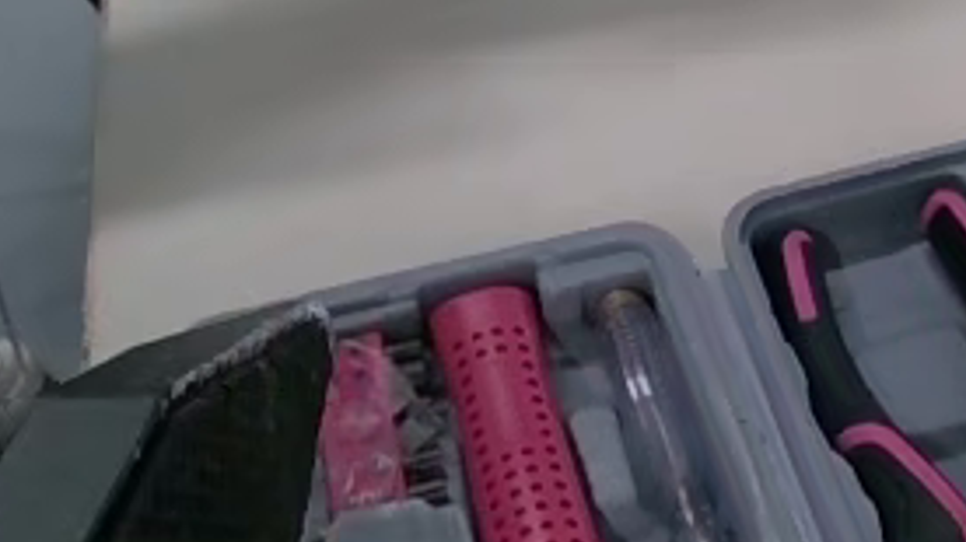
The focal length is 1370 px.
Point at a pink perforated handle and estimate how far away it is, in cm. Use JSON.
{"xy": [530, 519], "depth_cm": 26.9}
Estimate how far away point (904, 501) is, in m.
0.266
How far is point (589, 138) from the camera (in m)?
0.362
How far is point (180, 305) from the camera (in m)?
0.334
